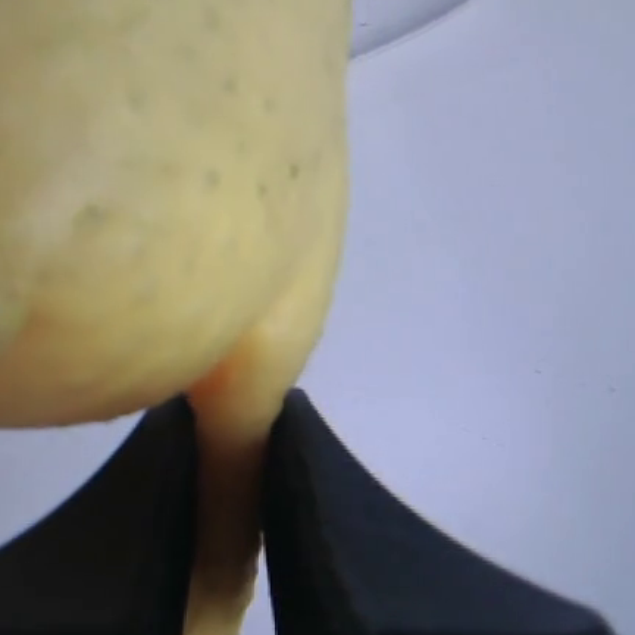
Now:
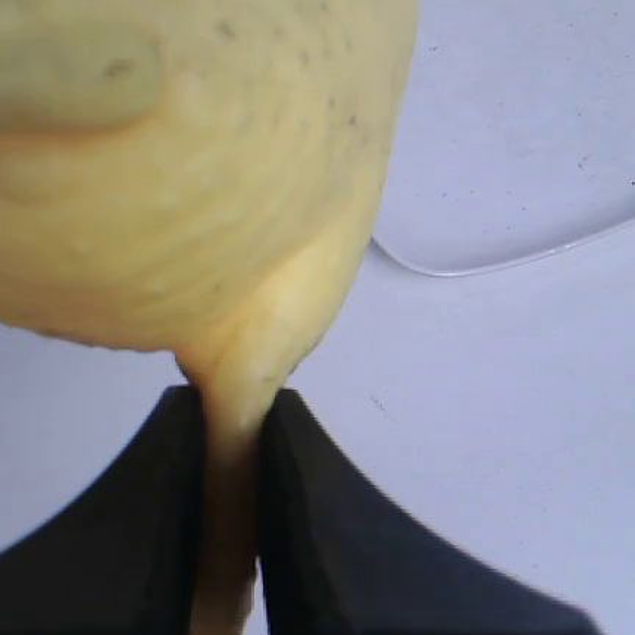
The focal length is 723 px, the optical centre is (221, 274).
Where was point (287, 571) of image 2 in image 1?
on the gripper
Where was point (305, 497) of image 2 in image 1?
on the gripper
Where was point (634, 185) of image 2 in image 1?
[379, 22]
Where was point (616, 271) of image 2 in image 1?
[355, 101]
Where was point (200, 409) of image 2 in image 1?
on the gripper
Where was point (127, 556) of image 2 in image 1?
on the gripper
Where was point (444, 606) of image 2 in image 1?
on the gripper
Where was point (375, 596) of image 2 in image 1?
on the gripper
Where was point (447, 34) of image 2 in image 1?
out of view
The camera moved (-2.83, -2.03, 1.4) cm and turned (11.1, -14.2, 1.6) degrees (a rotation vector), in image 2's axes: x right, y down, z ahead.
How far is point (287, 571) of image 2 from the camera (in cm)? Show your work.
Match in image 1: it moves with the camera, so can't triangulate
Depth by eye: about 8.2 cm
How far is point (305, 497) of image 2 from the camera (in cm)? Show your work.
Match in image 1: it moves with the camera, so can't triangulate
Depth by eye: about 8.1 cm
